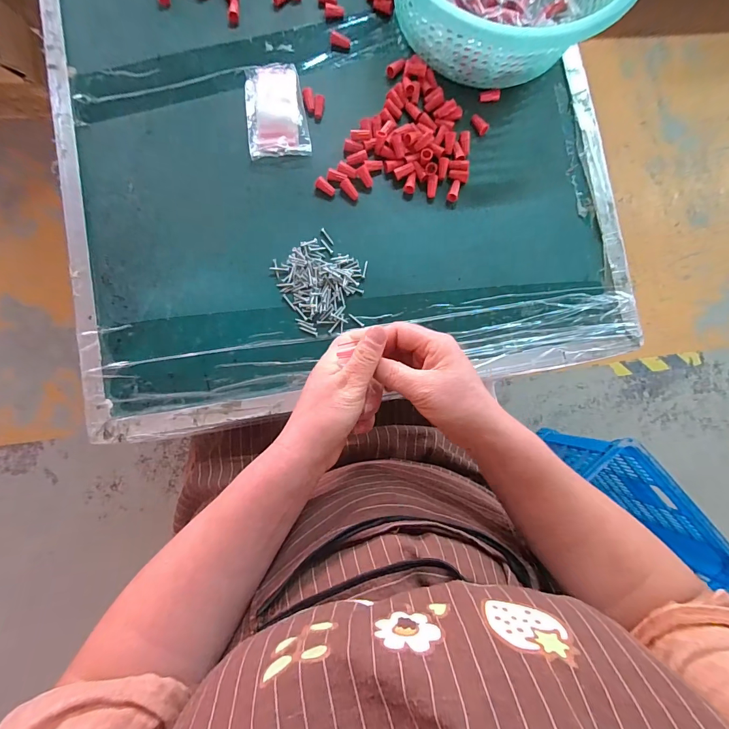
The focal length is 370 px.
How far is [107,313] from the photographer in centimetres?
39.3

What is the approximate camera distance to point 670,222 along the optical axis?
128.9cm

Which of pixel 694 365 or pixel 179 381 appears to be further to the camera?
pixel 694 365

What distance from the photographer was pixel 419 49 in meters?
0.415

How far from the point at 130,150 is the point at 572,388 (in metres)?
1.275

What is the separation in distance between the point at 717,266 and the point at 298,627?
5.839ft

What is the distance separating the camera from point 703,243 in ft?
4.286

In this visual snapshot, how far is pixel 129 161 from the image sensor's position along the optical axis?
0.410 metres

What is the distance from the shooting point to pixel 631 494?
99.5 cm

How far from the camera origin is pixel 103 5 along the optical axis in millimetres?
426

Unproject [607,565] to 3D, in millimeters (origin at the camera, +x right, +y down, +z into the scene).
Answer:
(180, 149, 276)

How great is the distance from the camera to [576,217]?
0.430 m

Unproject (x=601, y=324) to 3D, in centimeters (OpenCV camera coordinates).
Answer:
(26.8, -4.5, 42.0)

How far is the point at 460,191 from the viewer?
16.78 inches

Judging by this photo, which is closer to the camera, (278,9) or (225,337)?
(225,337)

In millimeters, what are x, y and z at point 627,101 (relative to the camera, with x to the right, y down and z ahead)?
(942, -942, 1332)

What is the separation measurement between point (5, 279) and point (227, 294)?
1.201m

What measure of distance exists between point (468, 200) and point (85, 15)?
486 mm

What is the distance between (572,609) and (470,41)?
1.585 feet

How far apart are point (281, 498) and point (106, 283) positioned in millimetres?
305

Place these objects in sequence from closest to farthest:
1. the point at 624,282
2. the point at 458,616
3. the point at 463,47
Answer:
the point at 458,616, the point at 463,47, the point at 624,282

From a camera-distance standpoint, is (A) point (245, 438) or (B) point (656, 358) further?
(B) point (656, 358)

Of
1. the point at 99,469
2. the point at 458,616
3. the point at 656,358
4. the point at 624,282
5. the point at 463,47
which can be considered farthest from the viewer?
the point at 656,358
